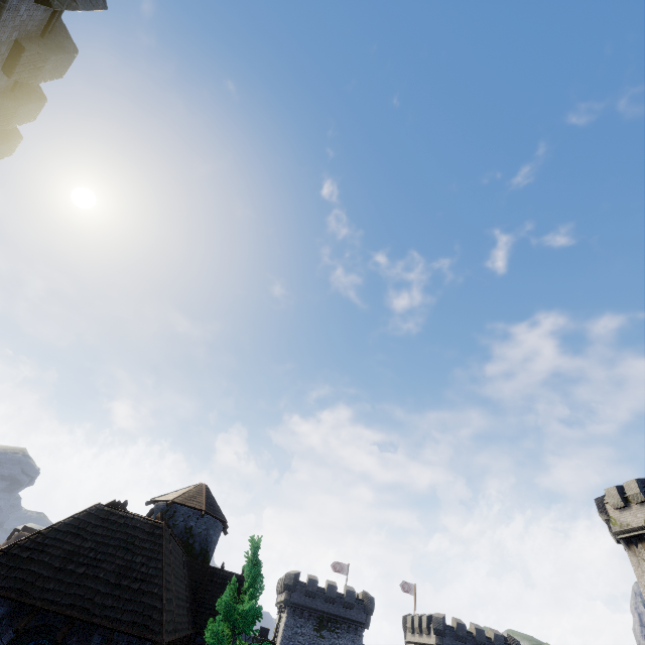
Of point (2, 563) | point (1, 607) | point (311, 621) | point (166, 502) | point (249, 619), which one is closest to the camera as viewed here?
point (1, 607)

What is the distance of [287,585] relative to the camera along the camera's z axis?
135 ft

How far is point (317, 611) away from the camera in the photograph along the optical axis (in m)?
40.0

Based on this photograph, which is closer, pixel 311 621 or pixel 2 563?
pixel 2 563

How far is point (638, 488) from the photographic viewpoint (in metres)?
29.8

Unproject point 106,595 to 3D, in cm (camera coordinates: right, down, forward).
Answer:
(-725, 915, 1082)

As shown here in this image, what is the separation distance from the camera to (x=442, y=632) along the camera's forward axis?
40.7 m

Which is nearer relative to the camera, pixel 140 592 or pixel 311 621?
pixel 140 592

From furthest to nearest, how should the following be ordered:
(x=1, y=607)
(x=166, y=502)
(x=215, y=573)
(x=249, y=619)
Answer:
(x=166, y=502) > (x=215, y=573) > (x=249, y=619) > (x=1, y=607)

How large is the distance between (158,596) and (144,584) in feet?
2.25

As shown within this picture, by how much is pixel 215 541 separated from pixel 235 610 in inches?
486

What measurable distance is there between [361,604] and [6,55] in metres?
55.9

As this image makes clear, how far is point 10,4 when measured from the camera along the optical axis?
25.8 ft

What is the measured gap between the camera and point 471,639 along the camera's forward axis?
135 feet

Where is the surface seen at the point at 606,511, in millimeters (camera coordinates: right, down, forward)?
(28507, 18988, 32406)

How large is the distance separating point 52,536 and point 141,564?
11.4ft

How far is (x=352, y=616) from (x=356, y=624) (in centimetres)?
89

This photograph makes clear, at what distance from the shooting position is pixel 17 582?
34.3ft

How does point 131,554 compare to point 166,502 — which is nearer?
point 131,554

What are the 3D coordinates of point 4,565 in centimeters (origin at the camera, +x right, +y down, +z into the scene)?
(-1061, 812, 1077)

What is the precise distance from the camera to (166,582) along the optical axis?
40.6 feet

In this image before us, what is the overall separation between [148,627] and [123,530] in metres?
3.85

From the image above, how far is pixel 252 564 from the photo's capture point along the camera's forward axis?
1487 cm
